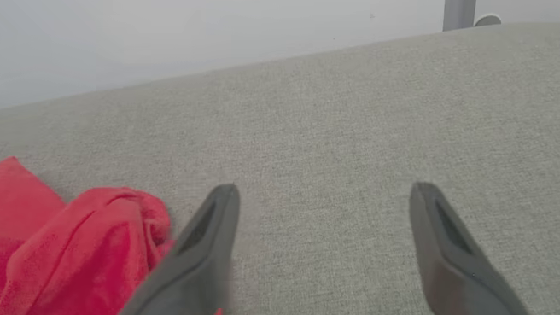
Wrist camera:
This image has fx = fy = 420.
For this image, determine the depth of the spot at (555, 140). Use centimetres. roughly 26.2 centimetres
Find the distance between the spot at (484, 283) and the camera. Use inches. roughly 2.9 inches
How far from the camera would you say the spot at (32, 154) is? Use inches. roughly 13.8 inches
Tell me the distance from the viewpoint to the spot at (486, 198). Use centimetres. roughly 23.9 centimetres
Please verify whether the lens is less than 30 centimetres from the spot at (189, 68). no
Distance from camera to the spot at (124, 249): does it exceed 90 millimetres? yes
